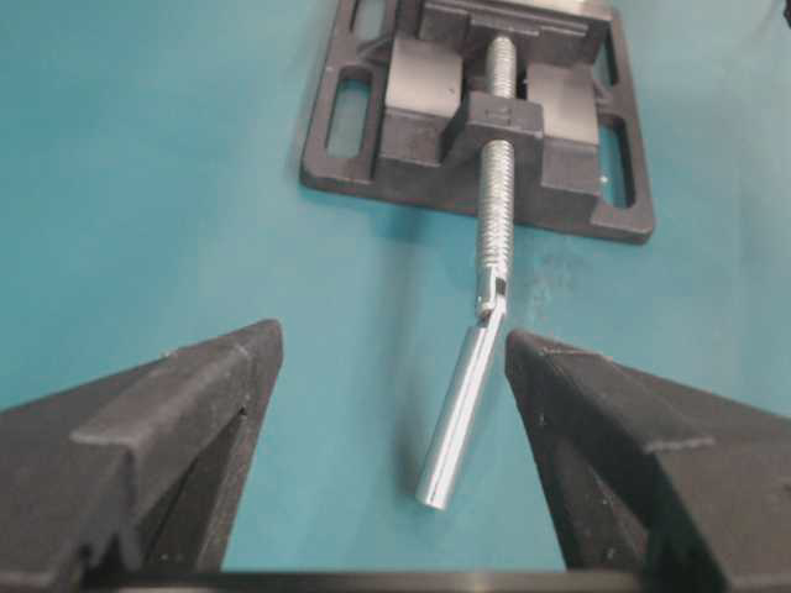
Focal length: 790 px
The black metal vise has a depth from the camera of 33 cm.
